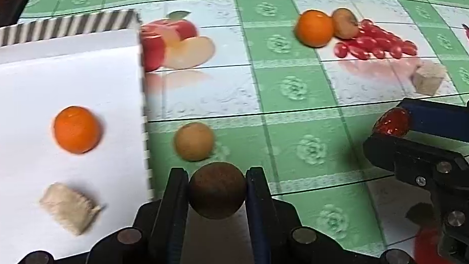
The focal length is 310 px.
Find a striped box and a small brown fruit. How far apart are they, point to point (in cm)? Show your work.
Striped box: pixel (28, 28), depth ≈ 21.7 cm
Small brown fruit: pixel (216, 188), depth ≈ 10.9 cm
Gap in the image plane ≈ 17.7 cm
Depth gap = 21.7 − 10.9 = 10.8 cm
Distance = √(gap in the image plane² + depth gap²) = √(17.7² + 10.8²) = 20.7 cm
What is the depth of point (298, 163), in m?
0.190
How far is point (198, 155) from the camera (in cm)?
18.4
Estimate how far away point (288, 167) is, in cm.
18.8
